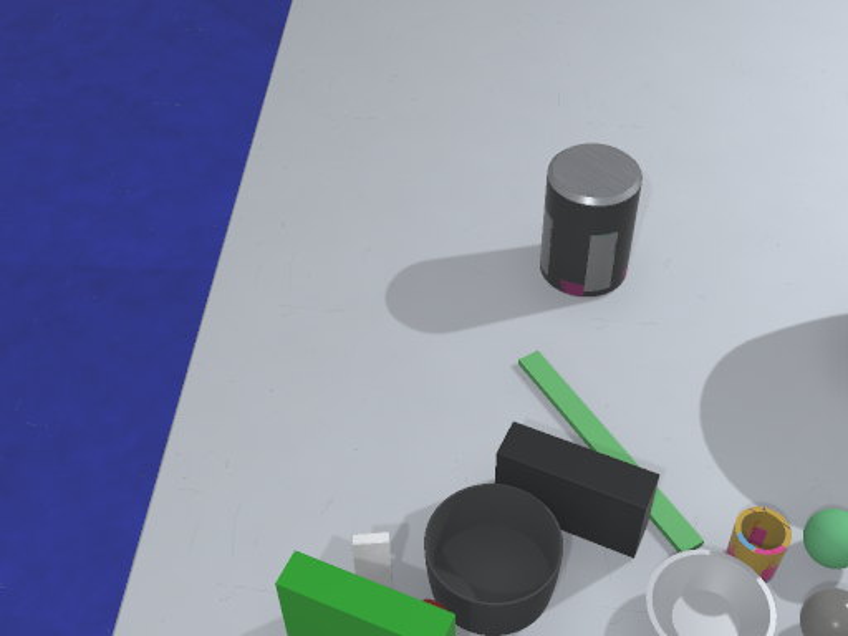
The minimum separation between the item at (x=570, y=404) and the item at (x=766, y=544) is 16 millimetres.
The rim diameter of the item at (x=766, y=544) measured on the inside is 29 millimetres.
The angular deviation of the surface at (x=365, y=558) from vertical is 0 deg.
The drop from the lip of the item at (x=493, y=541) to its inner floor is 45 millimetres.
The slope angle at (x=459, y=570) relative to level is 0 deg.
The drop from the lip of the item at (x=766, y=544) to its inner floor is 38 millimetres.
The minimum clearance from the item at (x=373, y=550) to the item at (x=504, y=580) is 22 millimetres.
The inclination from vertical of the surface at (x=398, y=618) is 90 deg.
